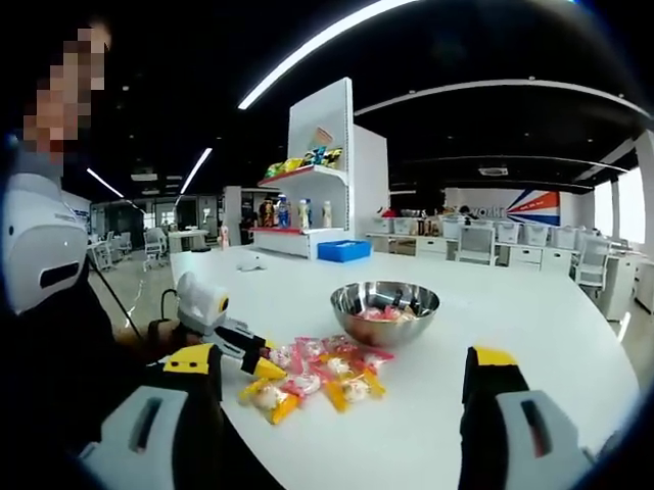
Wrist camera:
**What's the depth to the blue bin near column 343, row 250? [meters] No need to be exact. Reply in plain English.**
Roughly 1.11 m.

**Estimate the camera's range to the bowl near column 384, row 310. [meters] No need to be exact. Reply in plain English.**
I'd say 0.41 m.

**Which is the far one, pixel column 412, row 403 or pixel column 363, row 291? Reply in plain English.**
Pixel column 363, row 291 sits farther back.

**What is the true 3D distance from pixel column 412, row 403 to the blue bin near column 343, row 250? [meters] No need to be exact. Reply in plain English.**
Somewhere around 0.92 m.

**Distance between pixel column 279, row 237 and the bowl near column 384, row 310 please
[meters] No need to be exact. Reply in plain English.**
Roughly 1.10 m in a straight line.

**Depth to pixel column 279, row 237, please. [meters] No need to be exact. Reply in plain English.**
I'd estimate 1.38 m.

**Compute the norm of the vector from pixel column 180, row 297 to pixel column 331, row 364. [meters] No need to be exact. Reply in plain English.**
It's about 0.24 m.

**Estimate depth: pixel column 331, row 364. [meters] No need to be exact. Reply in plain English.**
I'd say 0.29 m.

